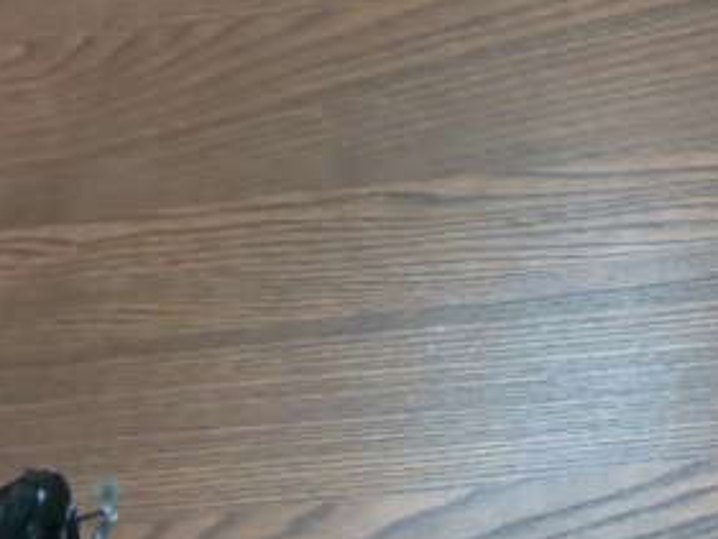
point (70, 243) range from camera (cm):
48
point (233, 169) range from camera (cm):
48
point (645, 417) range from camera (cm):
39
point (417, 111) range from camera (cm):
47
point (438, 358) range from camera (cm):
42
point (410, 139) range from camera (cm):
46
point (609, 205) depth estimate (cm):
43
distance from point (410, 139) to point (609, 205) (cm):
12
